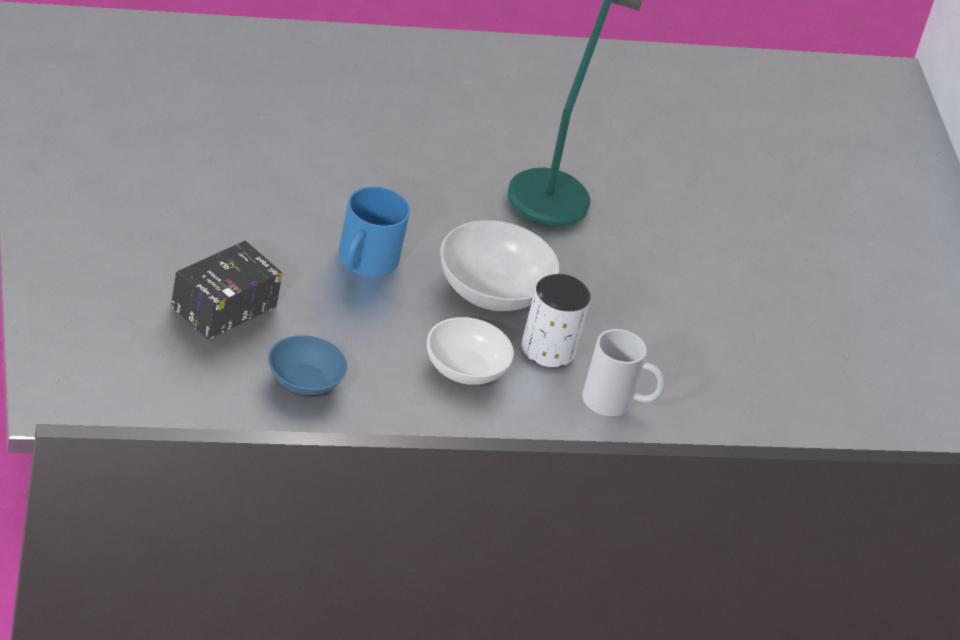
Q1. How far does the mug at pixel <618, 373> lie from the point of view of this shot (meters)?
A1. Approximately 3.97 m

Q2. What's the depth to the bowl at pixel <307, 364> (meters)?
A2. Approximately 3.99 m

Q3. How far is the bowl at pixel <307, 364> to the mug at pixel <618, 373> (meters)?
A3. Approximately 0.41 m

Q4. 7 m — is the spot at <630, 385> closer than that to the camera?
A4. Yes

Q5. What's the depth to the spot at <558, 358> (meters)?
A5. Approximately 4.06 m

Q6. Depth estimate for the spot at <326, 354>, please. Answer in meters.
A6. Approximately 3.99 m

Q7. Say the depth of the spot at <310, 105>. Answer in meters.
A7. Approximately 4.41 m

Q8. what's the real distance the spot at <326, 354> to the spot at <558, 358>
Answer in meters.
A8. Approximately 0.31 m

